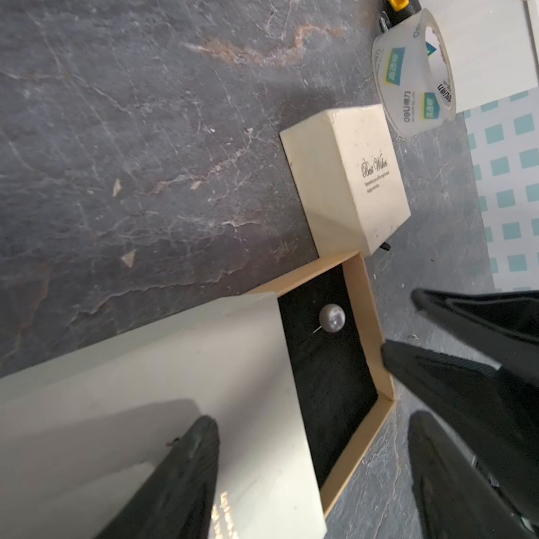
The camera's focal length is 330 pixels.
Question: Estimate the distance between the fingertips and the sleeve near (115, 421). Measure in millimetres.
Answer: 51 millimetres

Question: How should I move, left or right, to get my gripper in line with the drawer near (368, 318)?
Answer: right

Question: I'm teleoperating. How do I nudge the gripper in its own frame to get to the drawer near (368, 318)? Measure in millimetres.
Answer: right: 33 millimetres / down: 34 millimetres / forward: 92 millimetres

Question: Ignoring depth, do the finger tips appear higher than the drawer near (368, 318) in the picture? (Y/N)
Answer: N

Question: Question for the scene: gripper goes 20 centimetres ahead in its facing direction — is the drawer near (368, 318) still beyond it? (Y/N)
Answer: N

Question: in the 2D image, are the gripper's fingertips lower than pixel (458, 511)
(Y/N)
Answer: N

